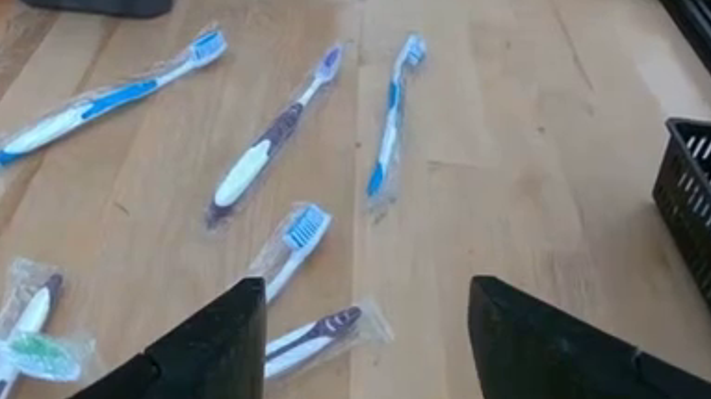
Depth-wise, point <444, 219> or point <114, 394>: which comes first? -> point <114, 394>
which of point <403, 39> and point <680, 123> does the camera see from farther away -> Point <403, 39> sits farther back.
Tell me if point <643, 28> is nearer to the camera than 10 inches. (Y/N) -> N
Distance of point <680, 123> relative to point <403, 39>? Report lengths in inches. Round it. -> About 9 inches, straight-line.
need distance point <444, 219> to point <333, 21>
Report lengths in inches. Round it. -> My estimate is 9 inches.
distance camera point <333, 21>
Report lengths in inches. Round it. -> Somewhere near 20 inches.
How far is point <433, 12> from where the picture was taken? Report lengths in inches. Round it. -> 21 inches.
